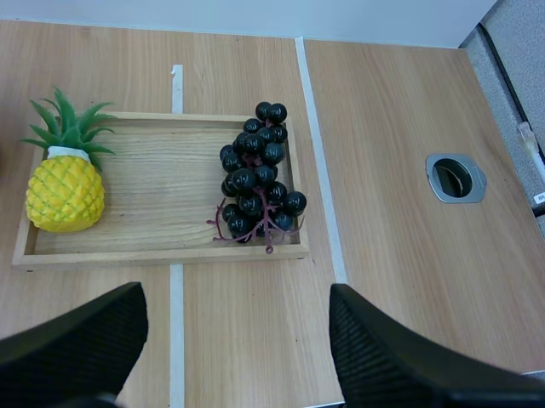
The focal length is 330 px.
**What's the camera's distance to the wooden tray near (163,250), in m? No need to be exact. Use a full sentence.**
In this image, the depth of the wooden tray near (163,250) is roughly 0.31 meters.

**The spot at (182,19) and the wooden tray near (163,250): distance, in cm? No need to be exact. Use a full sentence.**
Going straight from the spot at (182,19) to the wooden tray near (163,250) covers 30 centimeters.

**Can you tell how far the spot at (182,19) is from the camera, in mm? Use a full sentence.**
The spot at (182,19) is at a depth of 420 millimeters.

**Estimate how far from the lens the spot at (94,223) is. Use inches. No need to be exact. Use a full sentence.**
The estimated depth of the spot at (94,223) from the camera is 12 inches.

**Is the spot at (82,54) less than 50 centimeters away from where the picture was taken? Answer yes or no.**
yes

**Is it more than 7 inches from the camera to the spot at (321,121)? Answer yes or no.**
yes

